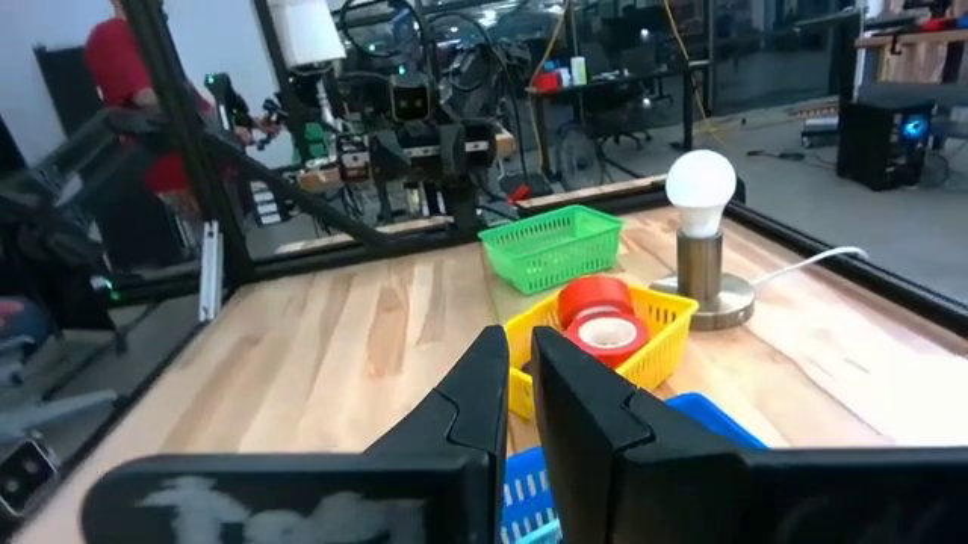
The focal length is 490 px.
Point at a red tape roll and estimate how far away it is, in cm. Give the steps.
Position in the image: (596, 293)
Endpoints: (558, 306), (628, 291)
Size in pixels = sqrt((628 - 558)^2 + (306 - 291)^2) = 72 px
True size ≈ 5.7 cm
Distance from the camera = focal length * true size / size in pixels = 490 * 5.7 / 72 = 38.8 cm
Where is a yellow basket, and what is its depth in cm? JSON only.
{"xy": [667, 310], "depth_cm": 39.9}
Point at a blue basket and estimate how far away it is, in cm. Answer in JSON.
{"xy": [530, 520], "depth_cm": 26.1}
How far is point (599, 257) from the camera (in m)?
0.586
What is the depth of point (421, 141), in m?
0.572
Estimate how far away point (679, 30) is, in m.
3.769
